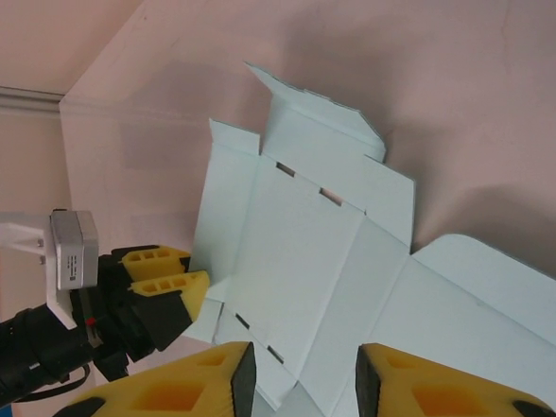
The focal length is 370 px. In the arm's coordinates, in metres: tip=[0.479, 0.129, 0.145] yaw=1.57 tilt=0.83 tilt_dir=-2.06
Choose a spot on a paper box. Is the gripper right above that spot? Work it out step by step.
Paper box: at (312, 266)
Going straight down, the gripper lands at: (483, 275)
Gap right in the image: about -0.117 m
Gap up in the image: about -0.014 m (measured parallel to the ground, though from here the point appears above the landing spot)
Image right, in the arm's axes = (cos(yaw), sin(yaw)) = (cos(1.57), sin(1.57)) = (0.001, 1.000)
Image up, in the arm's axes = (-sin(yaw), cos(yaw)) = (-1.000, 0.001)
Move = gap right * image right + gap up * image up = -0.117 * (0.001, 1.000) + (-0.014) * (-1.000, 0.001) = (0.014, -0.117) m
New position = tip + move = (0.479, 0.129) + (0.014, -0.117) = (0.493, 0.012) m
Length of the move = sqrt(0.014^2 + (-0.117)^2) = 0.118 m
Lined up (within 0.02 m)? 0.118 >= 0.02, so no
